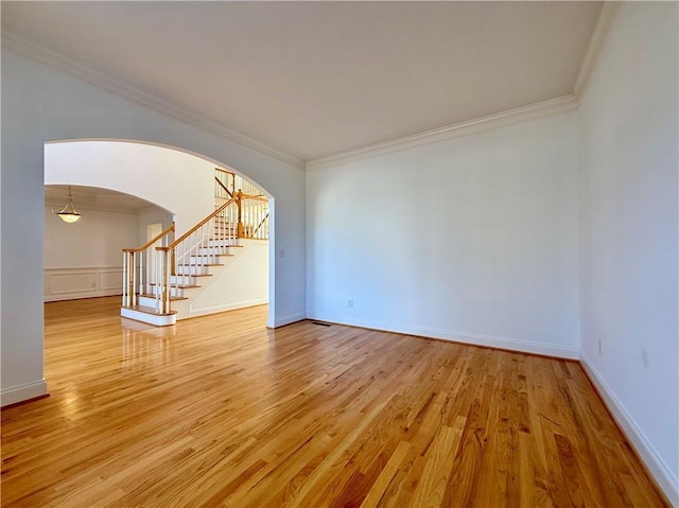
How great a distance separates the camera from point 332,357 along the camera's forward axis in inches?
123

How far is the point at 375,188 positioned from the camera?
424 cm

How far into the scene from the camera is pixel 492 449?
5.39ft

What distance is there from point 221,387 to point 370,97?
3115 millimetres

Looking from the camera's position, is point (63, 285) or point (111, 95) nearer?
point (111, 95)

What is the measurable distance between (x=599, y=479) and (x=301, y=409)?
1717 millimetres

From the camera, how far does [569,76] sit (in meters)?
2.59

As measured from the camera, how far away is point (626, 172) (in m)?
1.76

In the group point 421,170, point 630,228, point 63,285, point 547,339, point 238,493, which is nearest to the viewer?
point 238,493

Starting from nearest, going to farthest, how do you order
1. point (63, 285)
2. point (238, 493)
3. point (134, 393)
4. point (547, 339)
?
point (238, 493), point (134, 393), point (547, 339), point (63, 285)

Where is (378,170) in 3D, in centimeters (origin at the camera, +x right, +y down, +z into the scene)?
(58, -126, 421)

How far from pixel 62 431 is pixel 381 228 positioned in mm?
3707

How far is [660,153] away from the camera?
1381 mm

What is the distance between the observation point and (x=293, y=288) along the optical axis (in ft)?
15.5

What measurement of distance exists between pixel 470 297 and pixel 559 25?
8.64 ft

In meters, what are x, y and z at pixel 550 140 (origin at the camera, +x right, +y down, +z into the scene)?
(2.29, -1.23, 3.05)

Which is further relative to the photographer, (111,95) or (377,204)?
(377,204)

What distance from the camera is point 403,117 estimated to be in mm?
3326

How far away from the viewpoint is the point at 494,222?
11.0ft

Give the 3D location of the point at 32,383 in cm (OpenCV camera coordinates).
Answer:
(-241, 101, 220)

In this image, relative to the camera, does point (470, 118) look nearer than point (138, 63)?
No

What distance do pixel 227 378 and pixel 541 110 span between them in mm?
4260

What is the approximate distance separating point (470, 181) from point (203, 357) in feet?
12.4
